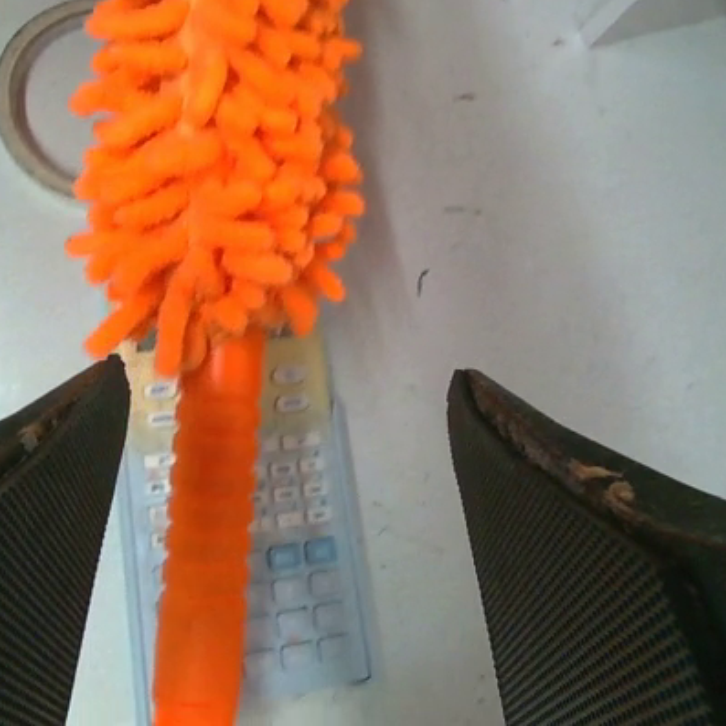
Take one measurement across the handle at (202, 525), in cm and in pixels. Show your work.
Real size ≈ 2.1 cm
Endpoints: (170, 523), (247, 530)
Size in pixels = √((247 - 170)² + (530 - 523)²) = 77 px
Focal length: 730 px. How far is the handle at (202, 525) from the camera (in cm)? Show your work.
Depth = focal length × real size / size in pixels = 730 × 2.1 / 77 = 19.9 cm
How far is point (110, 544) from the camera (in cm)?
25.3
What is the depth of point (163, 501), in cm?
24.7
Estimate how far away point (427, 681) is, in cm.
26.3
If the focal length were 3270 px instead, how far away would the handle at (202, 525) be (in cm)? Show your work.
Depth = focal length × real size / size in pixels = 3270 × 2.1 / 77 = 89.2 cm
